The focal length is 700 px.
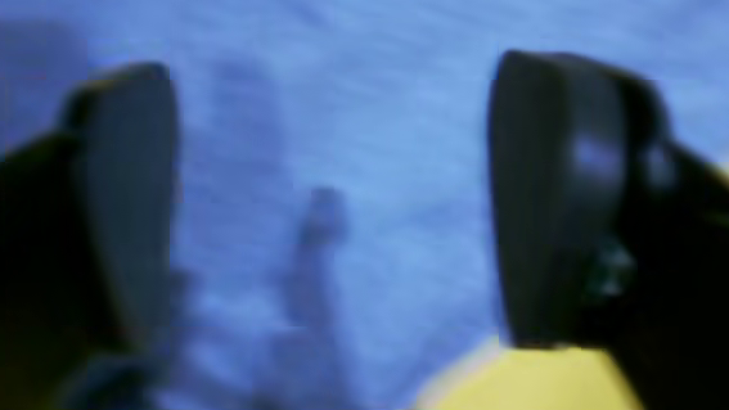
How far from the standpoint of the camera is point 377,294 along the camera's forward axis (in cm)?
29.5

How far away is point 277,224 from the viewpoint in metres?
0.29

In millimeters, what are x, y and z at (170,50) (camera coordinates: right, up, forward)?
(-81, 65, 286)

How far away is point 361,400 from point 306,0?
0.553ft

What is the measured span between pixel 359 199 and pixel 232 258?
5.8 cm

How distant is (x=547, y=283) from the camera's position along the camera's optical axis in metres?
0.09

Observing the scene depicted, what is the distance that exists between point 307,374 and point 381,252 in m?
0.06

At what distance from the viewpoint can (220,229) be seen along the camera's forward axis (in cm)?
28.7

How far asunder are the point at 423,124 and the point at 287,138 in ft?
0.19

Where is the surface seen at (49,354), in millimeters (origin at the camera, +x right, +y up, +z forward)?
(-38, -18, 84)

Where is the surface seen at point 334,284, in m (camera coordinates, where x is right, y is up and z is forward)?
(-0.013, -0.032, 0.293)

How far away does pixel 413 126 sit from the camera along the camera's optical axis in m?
0.30

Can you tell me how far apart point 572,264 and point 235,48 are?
0.23 m

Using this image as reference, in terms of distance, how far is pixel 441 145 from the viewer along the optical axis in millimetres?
301

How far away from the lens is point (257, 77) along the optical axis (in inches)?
11.43

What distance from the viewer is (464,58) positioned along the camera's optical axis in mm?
303

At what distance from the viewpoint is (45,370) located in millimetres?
84
